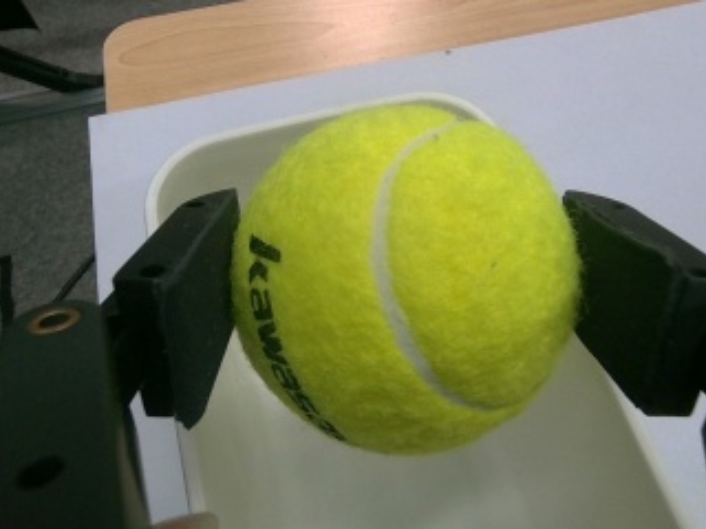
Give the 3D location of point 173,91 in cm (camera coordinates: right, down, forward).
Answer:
(-11.1, -10.7, 29.6)

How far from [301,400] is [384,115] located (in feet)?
0.181

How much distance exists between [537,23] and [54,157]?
109.6 centimetres

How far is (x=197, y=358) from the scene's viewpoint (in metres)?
0.085

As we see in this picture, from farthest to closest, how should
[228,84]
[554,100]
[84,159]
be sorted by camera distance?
[84,159]
[228,84]
[554,100]

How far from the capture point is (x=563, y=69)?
0.887 feet

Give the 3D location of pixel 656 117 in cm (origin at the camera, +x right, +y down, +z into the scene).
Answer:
(16.6, -8.1, 25.5)

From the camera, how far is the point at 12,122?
111.1 centimetres

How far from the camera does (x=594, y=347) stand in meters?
0.094

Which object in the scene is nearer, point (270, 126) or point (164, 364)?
point (164, 364)

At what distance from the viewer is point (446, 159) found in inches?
3.17

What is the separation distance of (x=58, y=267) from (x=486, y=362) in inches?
42.38

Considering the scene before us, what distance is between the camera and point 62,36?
122.7 cm

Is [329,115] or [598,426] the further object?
[329,115]

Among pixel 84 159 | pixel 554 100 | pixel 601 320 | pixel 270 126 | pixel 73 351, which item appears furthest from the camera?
pixel 84 159

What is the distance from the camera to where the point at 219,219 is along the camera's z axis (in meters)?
0.096

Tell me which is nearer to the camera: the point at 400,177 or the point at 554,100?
the point at 400,177

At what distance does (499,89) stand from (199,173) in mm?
191

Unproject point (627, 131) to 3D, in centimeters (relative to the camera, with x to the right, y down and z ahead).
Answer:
(14.8, -7.2, 25.2)

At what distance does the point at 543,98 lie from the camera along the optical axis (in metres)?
0.262

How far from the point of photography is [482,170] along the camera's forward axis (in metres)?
0.081

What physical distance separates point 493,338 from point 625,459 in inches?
2.31

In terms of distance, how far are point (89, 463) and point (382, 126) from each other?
0.219 feet
